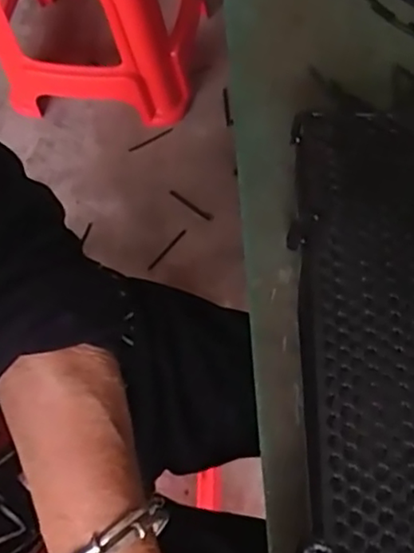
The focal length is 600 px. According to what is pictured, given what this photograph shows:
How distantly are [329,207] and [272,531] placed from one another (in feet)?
0.752

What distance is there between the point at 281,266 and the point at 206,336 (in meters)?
0.118

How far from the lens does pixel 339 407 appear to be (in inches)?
14.94

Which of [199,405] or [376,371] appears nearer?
[376,371]

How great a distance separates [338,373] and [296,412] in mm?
76

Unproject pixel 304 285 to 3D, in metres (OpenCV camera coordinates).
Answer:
(0.069, 0.006, 0.420)

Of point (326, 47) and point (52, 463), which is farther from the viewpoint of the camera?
point (326, 47)

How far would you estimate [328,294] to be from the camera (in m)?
0.406

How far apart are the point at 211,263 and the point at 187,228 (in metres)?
0.097

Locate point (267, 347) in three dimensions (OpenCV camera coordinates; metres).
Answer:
(0.049, 0.055, 0.481)

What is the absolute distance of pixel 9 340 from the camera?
341 millimetres

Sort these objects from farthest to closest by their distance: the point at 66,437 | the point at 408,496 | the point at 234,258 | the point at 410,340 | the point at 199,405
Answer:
the point at 234,258 → the point at 199,405 → the point at 410,340 → the point at 408,496 → the point at 66,437

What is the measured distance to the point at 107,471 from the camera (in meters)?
0.313

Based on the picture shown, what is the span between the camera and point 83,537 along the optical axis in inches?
11.89

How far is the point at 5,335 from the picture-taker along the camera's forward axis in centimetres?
34.0

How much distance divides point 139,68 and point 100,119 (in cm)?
18.0

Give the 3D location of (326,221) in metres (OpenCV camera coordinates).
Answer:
(0.086, -0.040, 0.424)

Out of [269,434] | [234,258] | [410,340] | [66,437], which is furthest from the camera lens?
[234,258]

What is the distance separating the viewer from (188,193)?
123.2 cm

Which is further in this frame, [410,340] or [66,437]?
[410,340]

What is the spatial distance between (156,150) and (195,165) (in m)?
0.086

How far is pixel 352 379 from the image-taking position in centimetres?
38.6

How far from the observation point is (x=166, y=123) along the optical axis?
128.8 cm
